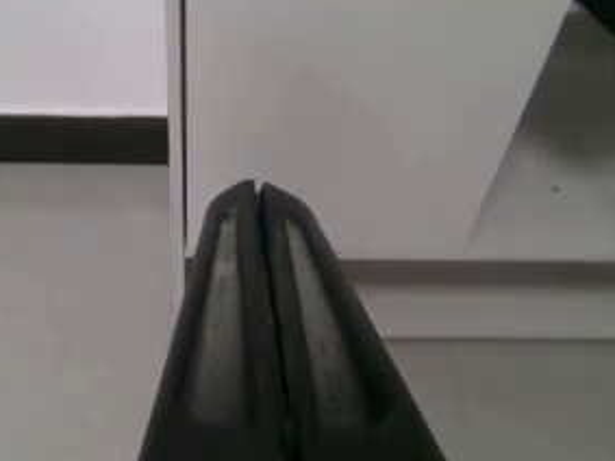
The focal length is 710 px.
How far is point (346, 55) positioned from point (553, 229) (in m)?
0.255

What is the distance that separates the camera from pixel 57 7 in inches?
24.06

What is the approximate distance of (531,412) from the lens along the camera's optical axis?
0.626 metres

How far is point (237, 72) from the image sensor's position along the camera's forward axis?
41.5cm

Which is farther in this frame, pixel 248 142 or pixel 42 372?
pixel 42 372

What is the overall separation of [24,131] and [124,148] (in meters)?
0.103

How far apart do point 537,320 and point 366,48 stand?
36.3 cm

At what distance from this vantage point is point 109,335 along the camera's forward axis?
1.993ft

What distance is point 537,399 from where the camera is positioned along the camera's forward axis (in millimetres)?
635

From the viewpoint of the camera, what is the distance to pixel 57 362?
22.96 inches

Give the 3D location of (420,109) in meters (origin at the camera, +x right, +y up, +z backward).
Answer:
(0.067, 0.075, -0.453)

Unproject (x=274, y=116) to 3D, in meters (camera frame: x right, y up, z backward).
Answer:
(-0.022, 0.071, -0.442)

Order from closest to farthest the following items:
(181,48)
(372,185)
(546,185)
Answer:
(181,48), (372,185), (546,185)

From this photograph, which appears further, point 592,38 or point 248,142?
point 592,38

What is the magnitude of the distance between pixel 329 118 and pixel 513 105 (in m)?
0.113

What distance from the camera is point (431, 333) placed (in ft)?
2.144

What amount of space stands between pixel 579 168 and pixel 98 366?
17.12 inches

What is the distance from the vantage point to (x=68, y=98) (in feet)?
2.225

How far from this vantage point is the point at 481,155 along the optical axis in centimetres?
48.8

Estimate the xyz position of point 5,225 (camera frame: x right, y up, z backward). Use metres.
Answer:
(-0.300, 0.006, -0.667)

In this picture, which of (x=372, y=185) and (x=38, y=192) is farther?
(x=38, y=192)

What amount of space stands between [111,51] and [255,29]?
30.3cm

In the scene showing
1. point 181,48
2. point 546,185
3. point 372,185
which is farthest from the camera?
point 546,185
